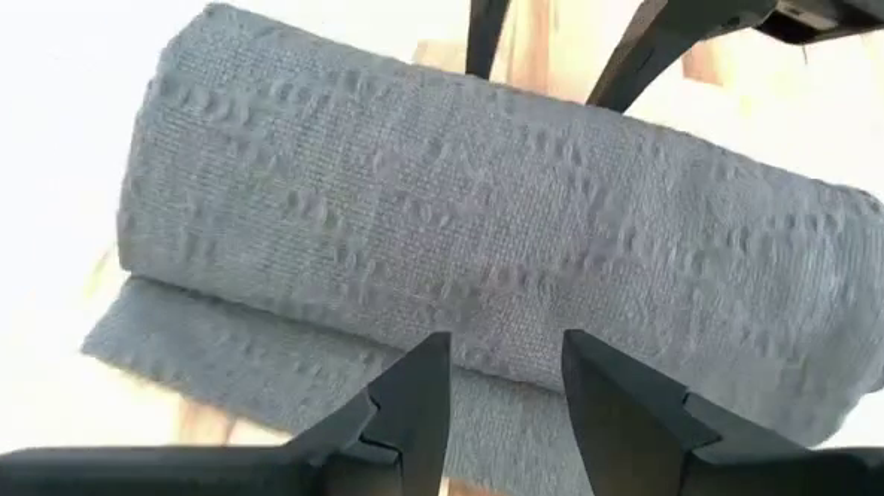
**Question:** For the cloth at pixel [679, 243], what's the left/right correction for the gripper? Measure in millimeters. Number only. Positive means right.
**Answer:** +36

